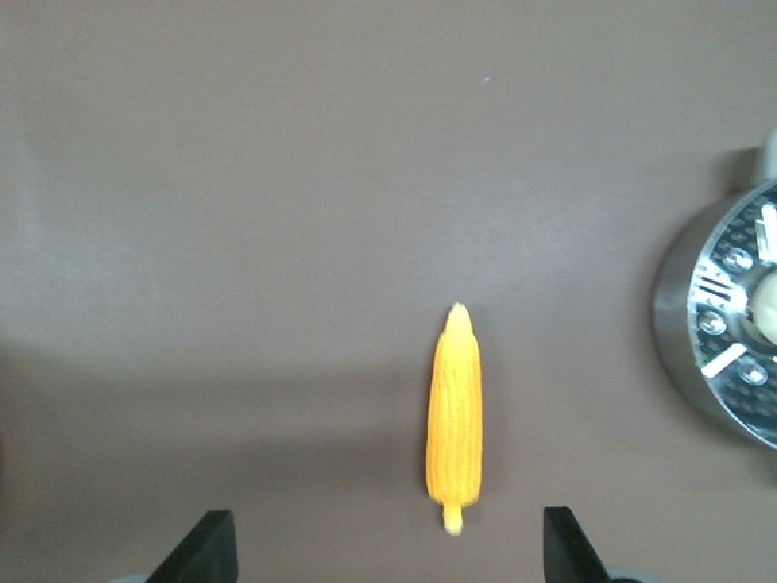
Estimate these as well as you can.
Question: the corn, width
Use m.
Answer: 0.048 m.

Question: How long is the corn at its longest point? Use m.
Answer: 0.212 m.

Question: what depth is the corn at
Use m.
Answer: 0.457 m.

